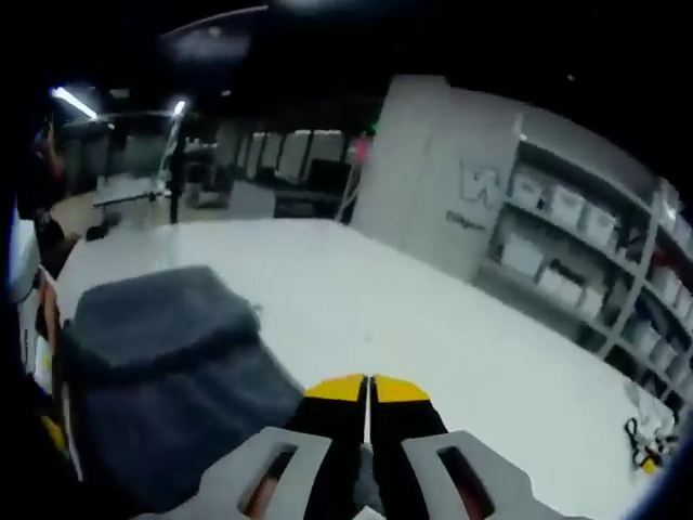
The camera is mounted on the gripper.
(1) How far is the point at 527,298 located from the point at 432,183, in m? Number only.
Solution: 1.65
(2) Which one is closer to the lens, the point at 419,326 or the point at 527,298, in this image?
Solution: point at 419,326
(3) Who's closer to the camera, the point at 426,101 or the point at 501,436?
Solution: point at 501,436
(4) The point at 258,205 from the point at 419,326, distance, in m? Number only.
Solution: 2.29
